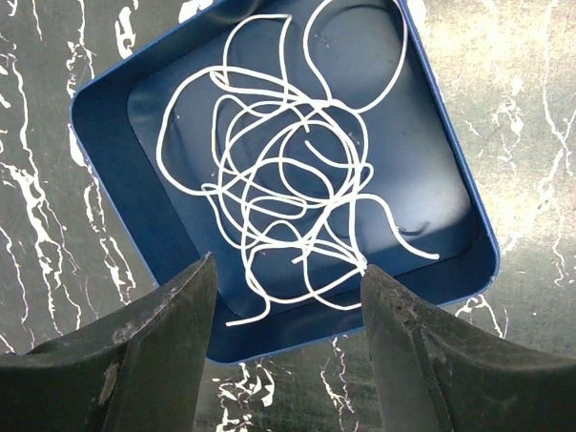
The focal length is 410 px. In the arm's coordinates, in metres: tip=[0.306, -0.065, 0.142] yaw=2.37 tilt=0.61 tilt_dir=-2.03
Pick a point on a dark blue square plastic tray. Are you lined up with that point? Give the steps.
Dark blue square plastic tray: at (421, 181)
Spot straight below the gripper: (327, 189)
Error right in the picture ≈ 0.057 m
Error up in the picture ≈ 0.009 m
Picture right, in the arm's axes = (cos(yaw), sin(yaw)) = (cos(2.37), sin(2.37)) = (-0.717, 0.697)
Picture up, in the arm's axes = (-sin(yaw), cos(yaw)) = (-0.697, -0.717)
Move = error right × picture right + error up × picture up = 0.057 × (-0.717, 0.697) + 0.009 × (-0.697, -0.717) = (-0.047, 0.033) m
New position = tip + move = (0.306, -0.065) + (-0.047, 0.033) = (0.259, -0.032) m
Length of the move = √((-0.047)² + 0.033²) = 0.057 m
Lined up (within 0.02 m)? 0.057 ≥ 0.02, so no
